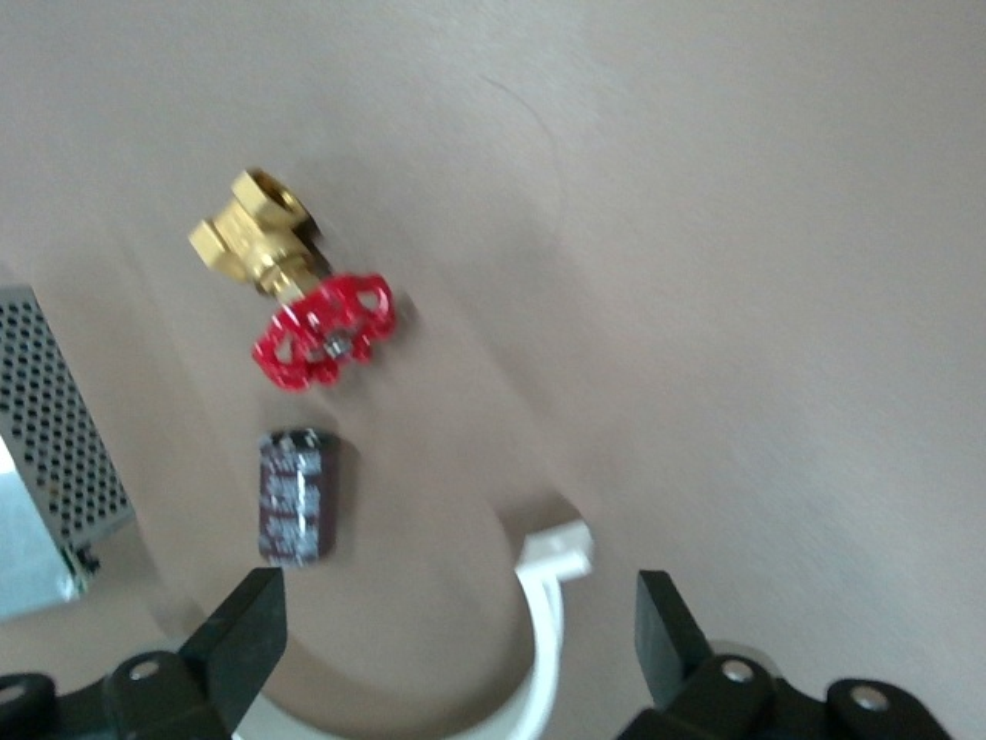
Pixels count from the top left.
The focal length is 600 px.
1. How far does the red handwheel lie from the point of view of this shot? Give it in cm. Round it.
The red handwheel sits about 19 centimetres away.
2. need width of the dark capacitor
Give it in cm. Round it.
It's about 3 centimetres across.
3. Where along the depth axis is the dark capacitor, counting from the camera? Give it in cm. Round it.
22 centimetres, roughly.
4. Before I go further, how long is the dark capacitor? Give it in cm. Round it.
Somewhere around 5 centimetres.
